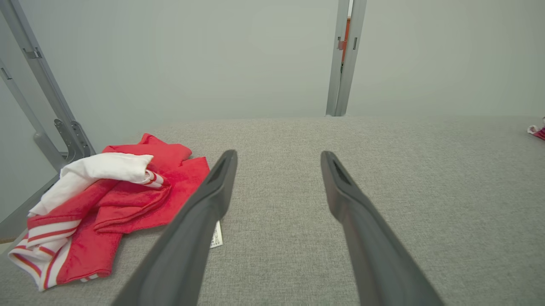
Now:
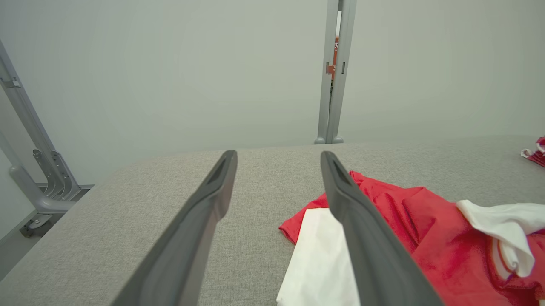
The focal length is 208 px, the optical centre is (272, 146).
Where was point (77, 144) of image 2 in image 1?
[95, 114]
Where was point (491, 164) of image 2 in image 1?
[495, 137]
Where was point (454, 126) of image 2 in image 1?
[465, 108]
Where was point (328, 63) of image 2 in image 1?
[340, 39]
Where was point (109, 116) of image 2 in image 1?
[125, 87]
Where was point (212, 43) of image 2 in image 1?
[225, 16]
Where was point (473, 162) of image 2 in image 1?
[477, 135]
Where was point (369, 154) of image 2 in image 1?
[374, 124]
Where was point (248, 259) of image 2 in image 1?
[255, 201]
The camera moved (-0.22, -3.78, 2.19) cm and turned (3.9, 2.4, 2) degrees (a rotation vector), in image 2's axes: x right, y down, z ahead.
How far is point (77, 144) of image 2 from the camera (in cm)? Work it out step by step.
Same point in image 1: (95, 114)
Lens distortion: too large to triangulate
Estimated depth: about 72.6 cm
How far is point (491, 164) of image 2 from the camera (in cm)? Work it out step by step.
Same point in image 1: (495, 137)
Lens distortion: too large to triangulate
Estimated depth: about 36.2 cm
